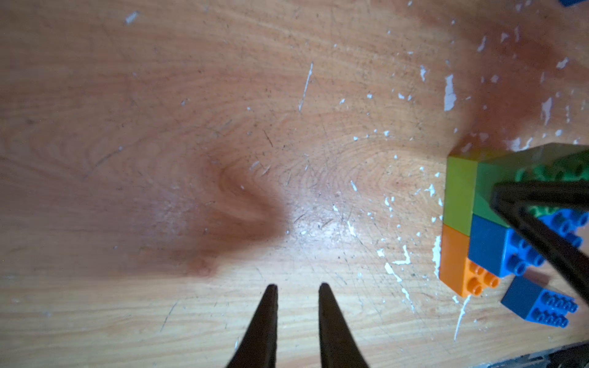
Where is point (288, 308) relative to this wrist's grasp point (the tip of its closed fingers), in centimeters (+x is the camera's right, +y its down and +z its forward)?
(-0.6, 2.8, 3.8)

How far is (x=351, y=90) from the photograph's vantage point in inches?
4.34

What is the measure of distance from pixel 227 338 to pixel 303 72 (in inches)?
5.88

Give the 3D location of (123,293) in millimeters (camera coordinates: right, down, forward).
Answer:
(-87, 54, 103)

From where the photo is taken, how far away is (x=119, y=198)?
3.67 inches

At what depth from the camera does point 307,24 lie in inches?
3.82

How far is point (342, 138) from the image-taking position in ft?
0.38

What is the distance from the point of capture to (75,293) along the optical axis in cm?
9.7

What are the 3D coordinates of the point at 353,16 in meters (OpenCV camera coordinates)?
(0.028, -0.075, 0.102)

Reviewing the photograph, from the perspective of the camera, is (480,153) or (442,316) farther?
(442,316)

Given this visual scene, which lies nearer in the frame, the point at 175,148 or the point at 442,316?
the point at 175,148

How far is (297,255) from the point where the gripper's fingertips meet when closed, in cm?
3.1

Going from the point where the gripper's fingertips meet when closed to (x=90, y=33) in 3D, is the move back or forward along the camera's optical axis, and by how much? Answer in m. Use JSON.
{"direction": "back", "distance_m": 0.018}

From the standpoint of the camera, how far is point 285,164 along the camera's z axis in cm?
11.0

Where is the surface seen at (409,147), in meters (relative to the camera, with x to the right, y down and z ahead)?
(0.070, -0.018, 0.129)

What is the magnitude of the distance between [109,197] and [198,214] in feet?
0.12

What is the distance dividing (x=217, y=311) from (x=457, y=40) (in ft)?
0.67

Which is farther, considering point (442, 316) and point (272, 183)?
point (442, 316)

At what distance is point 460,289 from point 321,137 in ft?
0.48

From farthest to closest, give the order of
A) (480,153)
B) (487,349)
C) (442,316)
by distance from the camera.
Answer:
(487,349), (442,316), (480,153)

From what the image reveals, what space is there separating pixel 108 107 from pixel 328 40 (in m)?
0.10

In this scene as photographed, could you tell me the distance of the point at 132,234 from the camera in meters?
0.10

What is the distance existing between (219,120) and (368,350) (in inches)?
7.54

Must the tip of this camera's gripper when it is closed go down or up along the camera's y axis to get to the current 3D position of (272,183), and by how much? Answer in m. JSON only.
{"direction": "up", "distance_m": 0.048}

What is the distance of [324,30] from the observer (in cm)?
10.0

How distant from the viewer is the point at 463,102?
13.2 centimetres

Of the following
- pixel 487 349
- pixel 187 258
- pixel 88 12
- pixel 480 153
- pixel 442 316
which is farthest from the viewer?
pixel 487 349
